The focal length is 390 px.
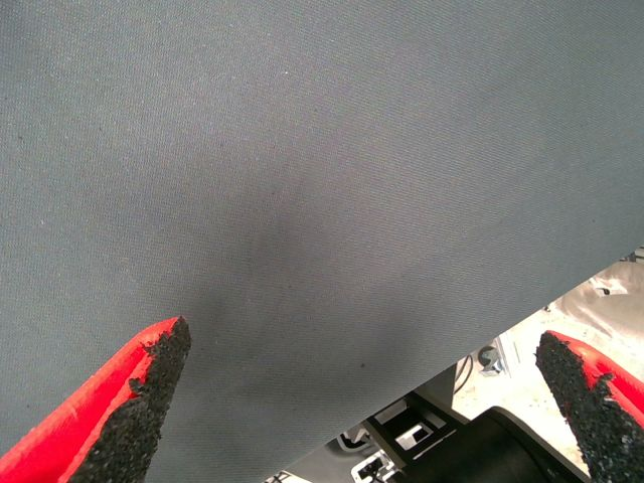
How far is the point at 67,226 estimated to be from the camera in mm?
135

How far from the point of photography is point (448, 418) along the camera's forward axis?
532 mm

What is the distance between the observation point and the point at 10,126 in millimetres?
125

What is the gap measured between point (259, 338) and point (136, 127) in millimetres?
93

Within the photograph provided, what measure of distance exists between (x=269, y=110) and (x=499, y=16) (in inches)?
4.69

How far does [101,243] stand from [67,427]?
3.60 inches

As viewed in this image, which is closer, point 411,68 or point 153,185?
point 153,185

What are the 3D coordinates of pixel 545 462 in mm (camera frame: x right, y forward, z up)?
(226, 403, -226)

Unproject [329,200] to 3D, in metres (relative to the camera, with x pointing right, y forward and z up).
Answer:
(0.000, 0.165, 0.019)

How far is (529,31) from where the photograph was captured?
0.187 m

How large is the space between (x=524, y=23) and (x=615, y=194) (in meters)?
0.111

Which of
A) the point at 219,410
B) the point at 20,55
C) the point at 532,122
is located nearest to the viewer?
the point at 20,55

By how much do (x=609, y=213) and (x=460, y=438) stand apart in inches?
13.43

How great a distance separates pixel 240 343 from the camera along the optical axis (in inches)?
6.35

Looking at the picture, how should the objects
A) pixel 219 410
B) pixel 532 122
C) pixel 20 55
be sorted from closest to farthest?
1. pixel 20 55
2. pixel 219 410
3. pixel 532 122

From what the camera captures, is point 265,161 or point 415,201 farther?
point 415,201

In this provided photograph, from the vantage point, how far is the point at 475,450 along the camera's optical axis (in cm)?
43.6

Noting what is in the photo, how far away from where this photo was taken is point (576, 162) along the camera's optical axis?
0.685 ft

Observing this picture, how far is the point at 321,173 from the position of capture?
0.162m

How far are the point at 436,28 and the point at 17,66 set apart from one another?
0.158 m

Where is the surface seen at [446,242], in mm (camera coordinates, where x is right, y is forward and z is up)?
(56, 188, 2)

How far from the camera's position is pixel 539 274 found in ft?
0.695

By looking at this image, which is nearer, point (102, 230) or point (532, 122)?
point (102, 230)
